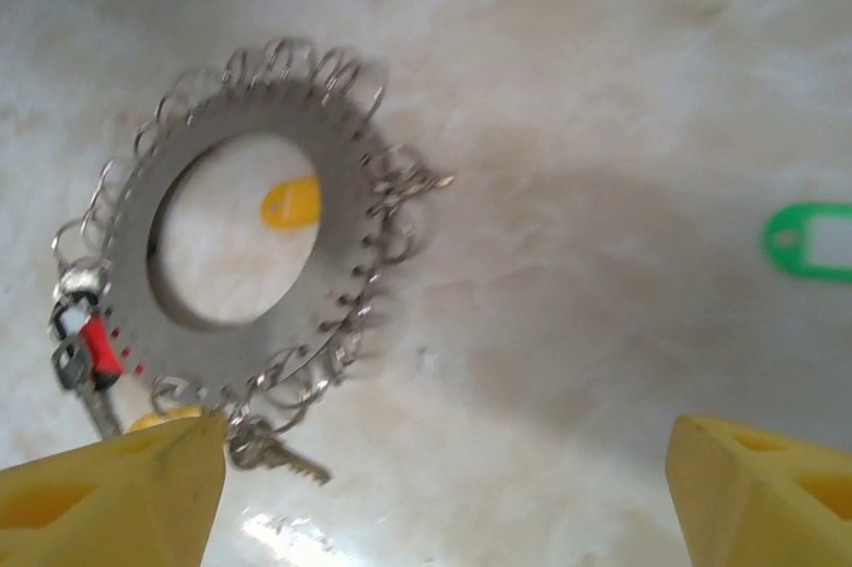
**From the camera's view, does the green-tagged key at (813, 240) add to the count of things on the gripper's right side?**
yes

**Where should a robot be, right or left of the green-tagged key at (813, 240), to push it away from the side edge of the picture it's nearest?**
right

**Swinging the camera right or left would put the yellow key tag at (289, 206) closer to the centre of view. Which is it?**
left

